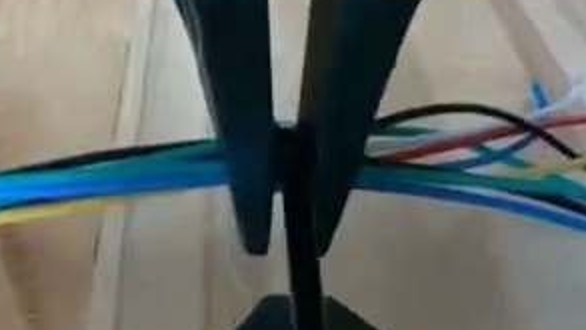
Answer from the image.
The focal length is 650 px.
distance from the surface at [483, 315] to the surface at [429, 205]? 1.3 in
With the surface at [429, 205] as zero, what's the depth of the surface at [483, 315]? -0.9 in
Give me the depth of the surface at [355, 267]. 6.0 in
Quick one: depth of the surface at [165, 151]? 5.3 in
